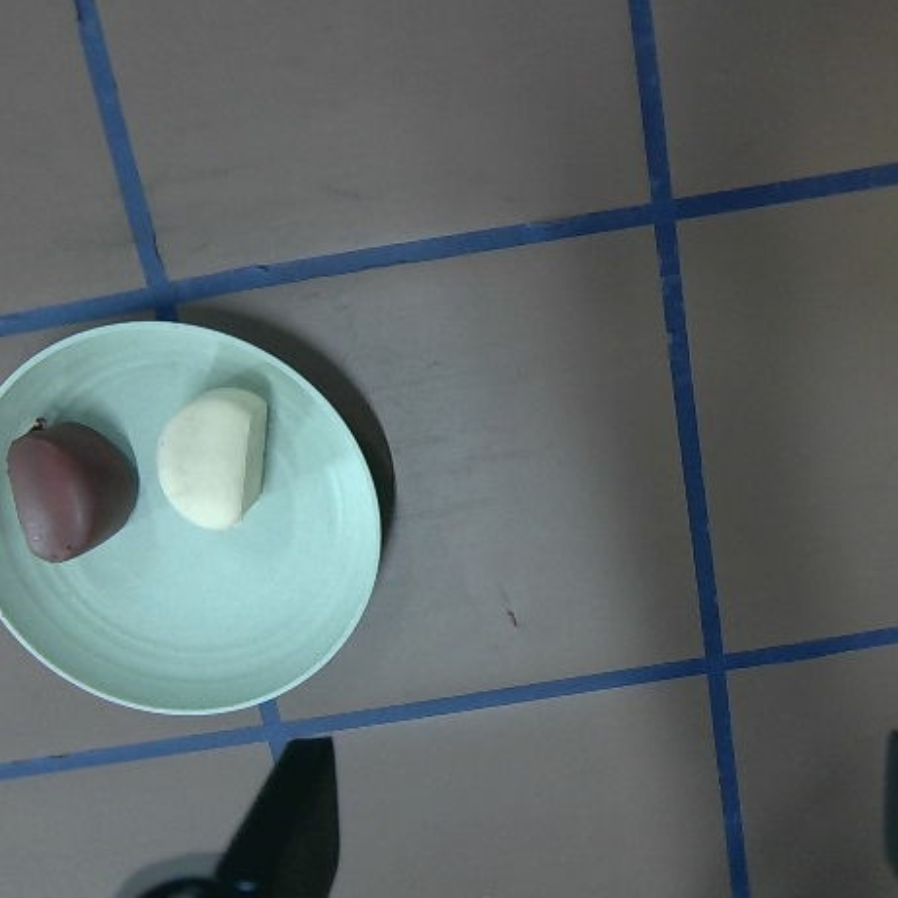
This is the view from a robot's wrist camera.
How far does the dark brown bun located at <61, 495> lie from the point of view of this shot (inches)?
16.1 inches
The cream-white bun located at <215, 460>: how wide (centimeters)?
4.6 centimeters
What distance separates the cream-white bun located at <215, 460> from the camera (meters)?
0.405 meters
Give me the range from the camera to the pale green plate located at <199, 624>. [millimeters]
464 millimeters
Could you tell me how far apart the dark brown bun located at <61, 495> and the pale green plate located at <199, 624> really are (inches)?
3.9 inches
